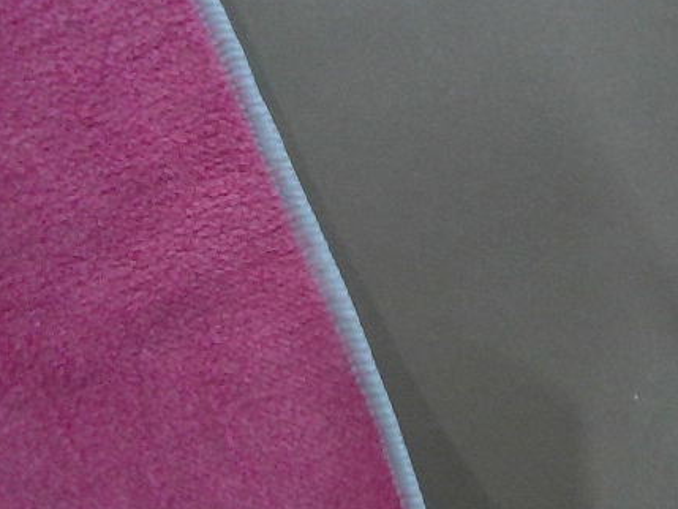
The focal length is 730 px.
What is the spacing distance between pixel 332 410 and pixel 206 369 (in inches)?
1.35

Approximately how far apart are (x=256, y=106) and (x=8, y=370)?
0.10 meters

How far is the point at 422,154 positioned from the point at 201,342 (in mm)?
75

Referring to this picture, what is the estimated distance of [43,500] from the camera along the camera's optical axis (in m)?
0.20

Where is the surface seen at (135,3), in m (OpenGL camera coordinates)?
(-0.053, 0.066, -0.192)

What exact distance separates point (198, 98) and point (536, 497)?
134 millimetres

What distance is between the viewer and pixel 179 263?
19.2 centimetres

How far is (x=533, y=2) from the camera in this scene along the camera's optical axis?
0.604 feet

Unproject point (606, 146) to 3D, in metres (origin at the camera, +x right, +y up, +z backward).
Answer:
(0.068, 0.028, -0.183)

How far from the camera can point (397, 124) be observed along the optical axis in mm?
188

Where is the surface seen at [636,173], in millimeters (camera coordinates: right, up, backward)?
(76, 21, -182)

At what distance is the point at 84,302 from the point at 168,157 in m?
0.04

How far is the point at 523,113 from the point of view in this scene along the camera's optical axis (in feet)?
0.61

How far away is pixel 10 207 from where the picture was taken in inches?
7.72

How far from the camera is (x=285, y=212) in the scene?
190mm

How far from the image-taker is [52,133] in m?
0.19

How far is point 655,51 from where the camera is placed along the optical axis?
181 mm

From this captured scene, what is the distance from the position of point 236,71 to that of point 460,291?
81mm
